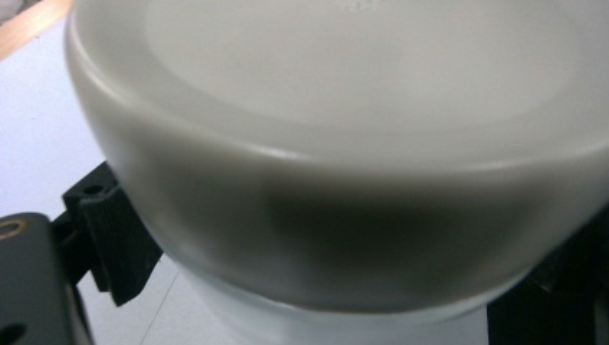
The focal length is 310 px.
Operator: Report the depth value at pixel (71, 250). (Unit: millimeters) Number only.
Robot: 72
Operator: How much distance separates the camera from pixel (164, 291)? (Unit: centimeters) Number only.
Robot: 20.1
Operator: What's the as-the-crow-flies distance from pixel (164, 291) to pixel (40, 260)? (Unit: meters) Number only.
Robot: 0.156
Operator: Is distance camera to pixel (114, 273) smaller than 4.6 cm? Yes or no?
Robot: no
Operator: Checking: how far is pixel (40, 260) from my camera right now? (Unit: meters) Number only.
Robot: 0.062
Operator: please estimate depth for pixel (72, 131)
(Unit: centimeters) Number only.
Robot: 28.5
